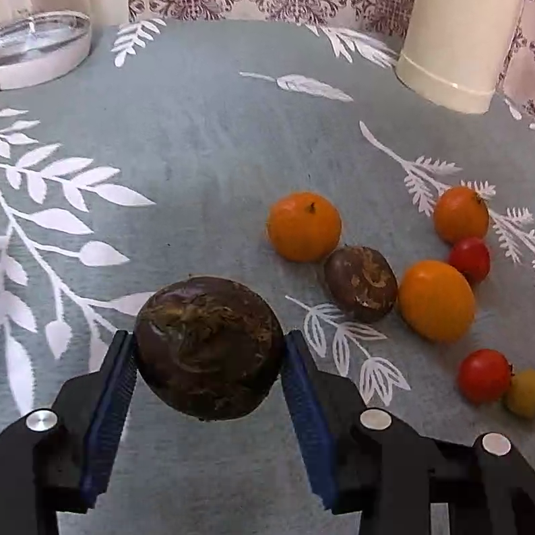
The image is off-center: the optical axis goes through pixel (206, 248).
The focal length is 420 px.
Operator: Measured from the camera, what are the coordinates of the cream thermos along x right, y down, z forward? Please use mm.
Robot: (261, -235, 312)
